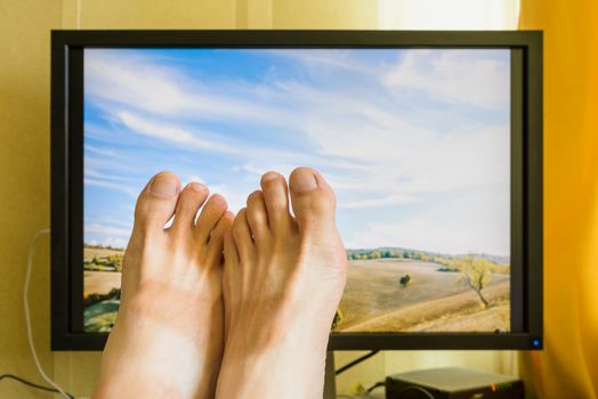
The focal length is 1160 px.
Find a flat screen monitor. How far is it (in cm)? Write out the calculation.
Location: (336, 120)
Edges: (55, 130), (541, 198)
Size in pixels = √((541 − 55)² + (198 − 130)²) = 491 px
Real size ≈ 55.5 cm
Distance from the camera = focal length × real size / size in pixels = 1160 × 55.5 / 491 = 131.1 cm
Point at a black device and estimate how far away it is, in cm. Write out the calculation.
Location: (288, 48)
Edges: (51, 147), (541, 185)
Size in pixels = √((541 − 51)² + (185 − 147)²) = 491 px
Real size ≈ 55.2 cm
Distance from the camera = focal length × real size / size in pixels = 1160 × 55.2 / 491 = 130.4 cm
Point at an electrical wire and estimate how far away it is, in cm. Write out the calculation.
Location: (356, 361)
Edges: (334, 373), (378, 350)
Size in pixels = √((378 − 334)² + (373 − 350)²) = 50 px
Real size ≈ 6.1 cm
Distance from the camera = focal length × real size / size in pixels = 1160 × 6.1 / 50 = 141.5 cm
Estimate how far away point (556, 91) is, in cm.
137.0
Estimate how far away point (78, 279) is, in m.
1.30
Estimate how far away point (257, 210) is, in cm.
126.8
